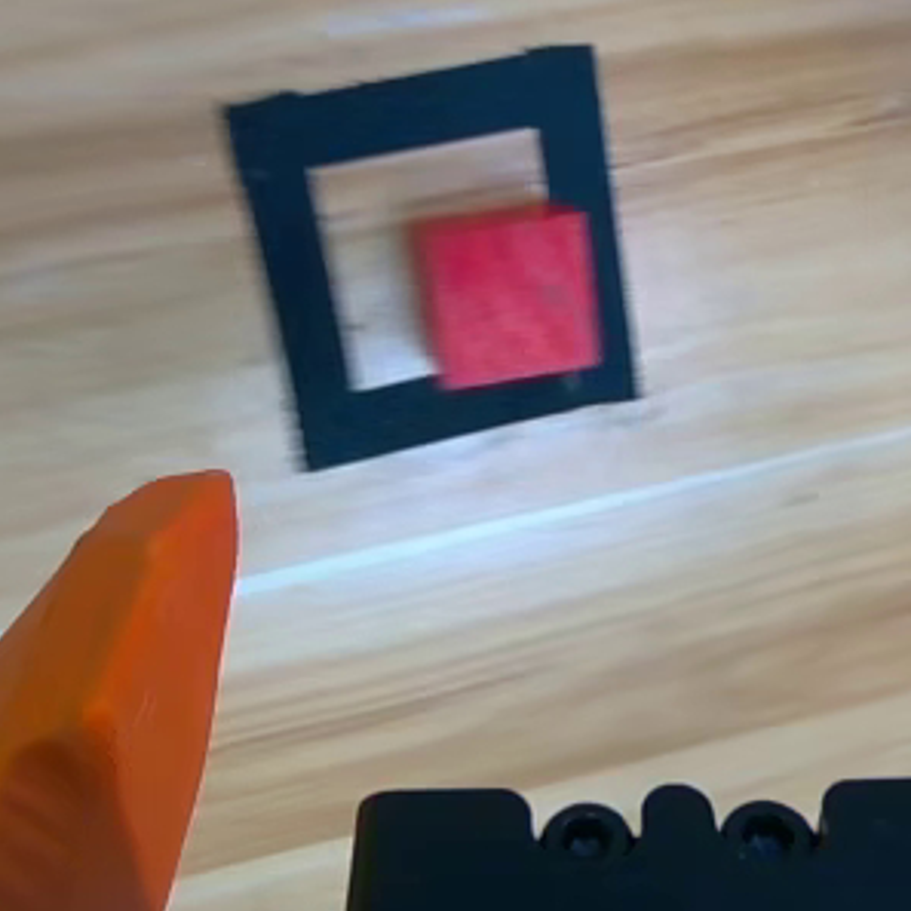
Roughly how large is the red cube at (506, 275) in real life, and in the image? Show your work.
True size ≈ 4.4 cm
Edges: (497, 213), (522, 380)
Size in the image = √((522 − 497)² + (380 − 213)²) = 169 px
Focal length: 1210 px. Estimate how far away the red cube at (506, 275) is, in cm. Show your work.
Depth = focal length × true size ÷ size in the image = 1210 × 4.4 ÷ 169 = 31.5 cm
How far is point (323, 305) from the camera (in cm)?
33.4
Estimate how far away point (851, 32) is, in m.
0.343
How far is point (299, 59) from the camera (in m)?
0.317
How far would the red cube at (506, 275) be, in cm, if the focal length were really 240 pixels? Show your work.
Depth = focal length × true size ÷ size in the image = 240 × 4.4 ÷ 169 = 6.2 cm
